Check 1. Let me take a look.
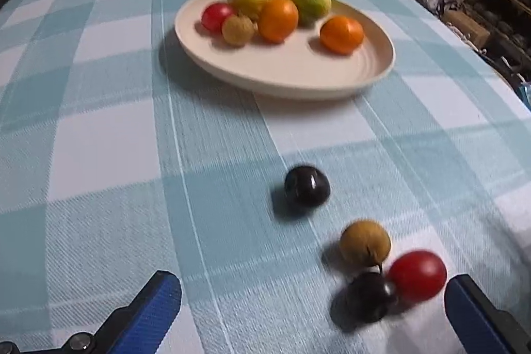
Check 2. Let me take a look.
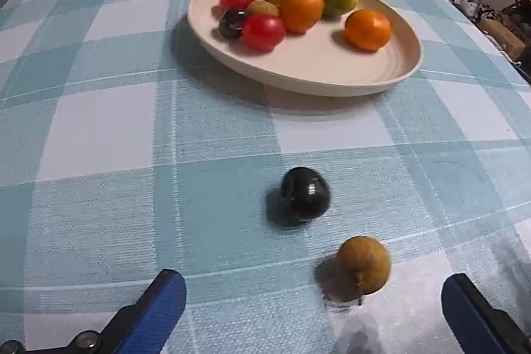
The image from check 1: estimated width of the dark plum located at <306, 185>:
2.7 cm.
